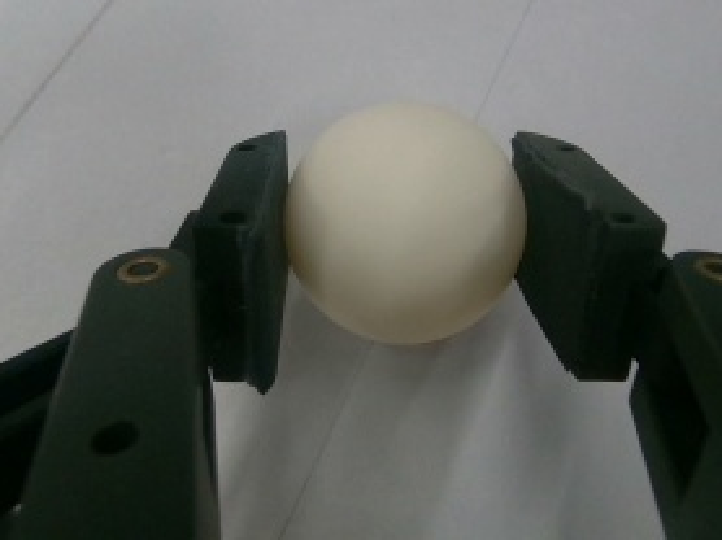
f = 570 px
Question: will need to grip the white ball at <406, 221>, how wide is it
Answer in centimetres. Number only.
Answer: 3.5

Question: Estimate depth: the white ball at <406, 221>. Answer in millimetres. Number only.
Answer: 72

